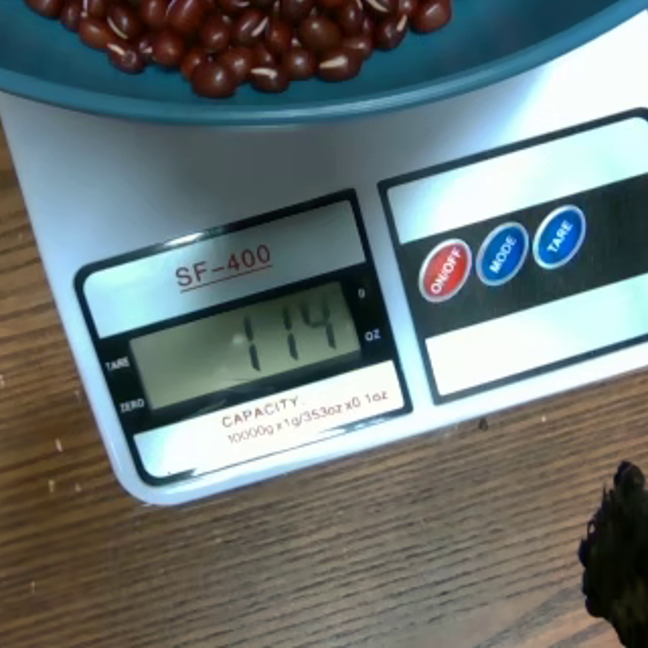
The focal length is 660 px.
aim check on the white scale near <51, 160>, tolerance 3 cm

Nope

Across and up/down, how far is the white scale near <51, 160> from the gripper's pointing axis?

5.5 cm to the left, then 3.2 cm up

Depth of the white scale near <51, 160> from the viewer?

15.0 cm

